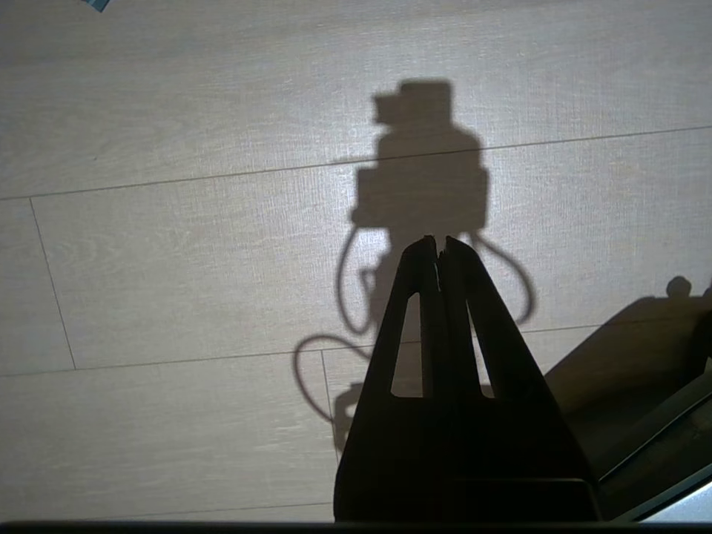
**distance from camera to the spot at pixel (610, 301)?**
0.492 metres

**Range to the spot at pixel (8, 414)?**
0.602 metres

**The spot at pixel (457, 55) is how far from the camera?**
0.458 metres

